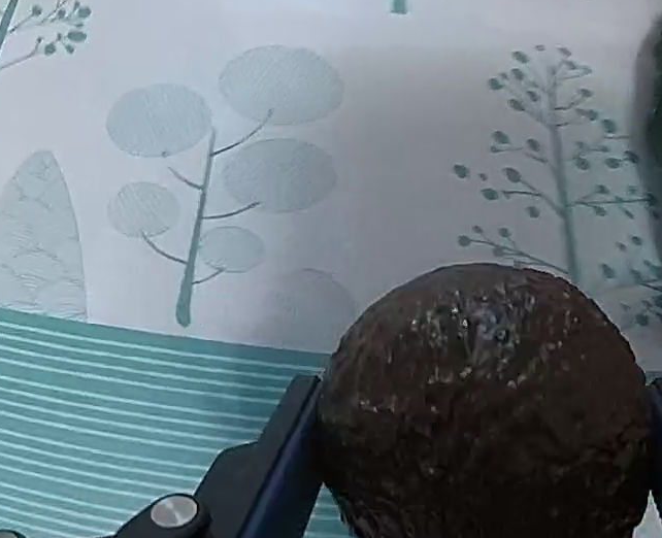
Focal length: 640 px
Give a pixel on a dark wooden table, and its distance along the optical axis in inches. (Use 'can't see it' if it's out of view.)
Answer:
can't see it
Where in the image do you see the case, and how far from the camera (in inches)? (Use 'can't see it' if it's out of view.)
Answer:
can't see it
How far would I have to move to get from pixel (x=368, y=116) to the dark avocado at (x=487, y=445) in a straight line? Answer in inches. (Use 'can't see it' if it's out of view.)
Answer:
About 5.9 in apart.
